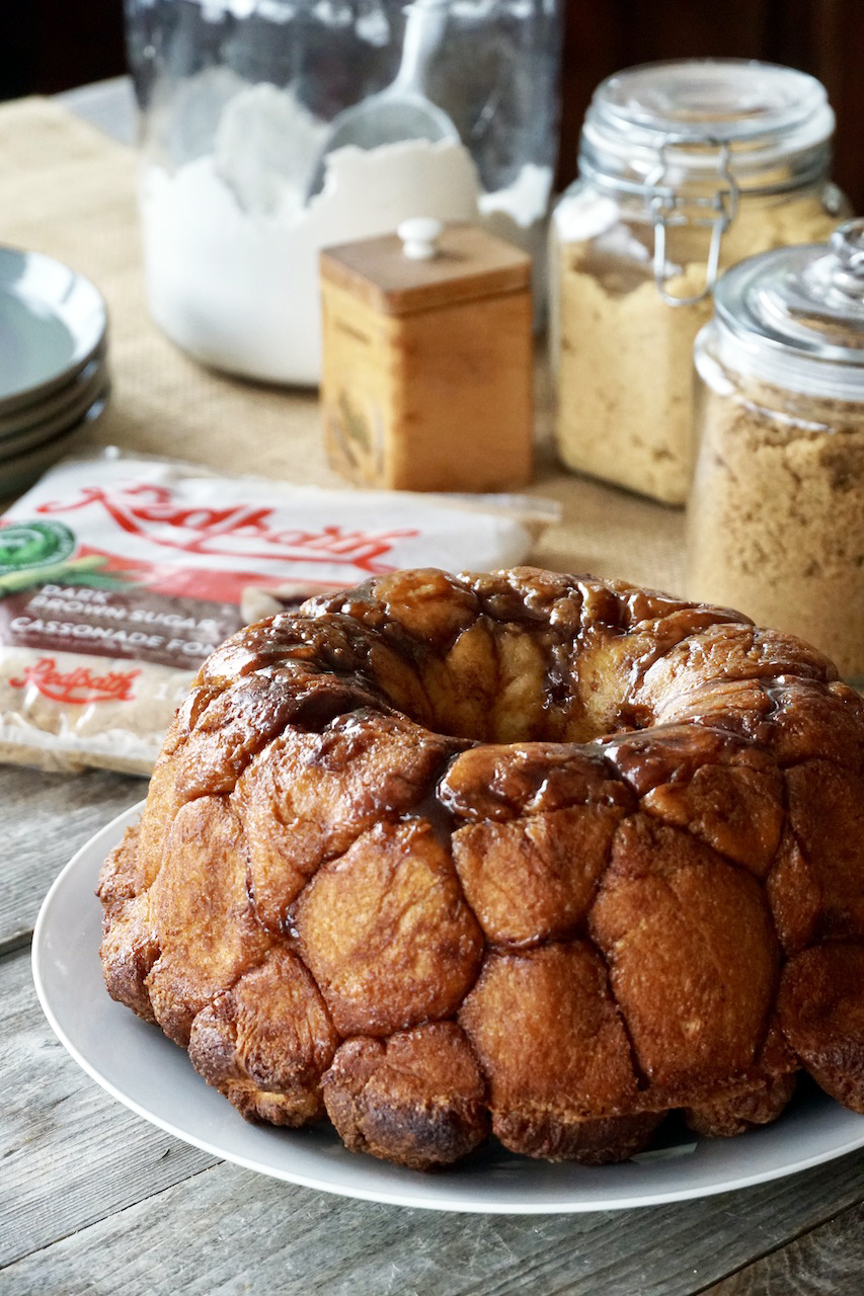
Input: wondering how long the glass jar lid at (707, 124) is
(in inches) Roughly is fine.
Output: 4
Input: wondering how long the metal clamp closure at (680, 217) is
(in inches) Roughly is fine.
Output: 3
Input: In this image, is the wooden box with knob at (427, 359) narrower than 2 in? True or false?
Output: false
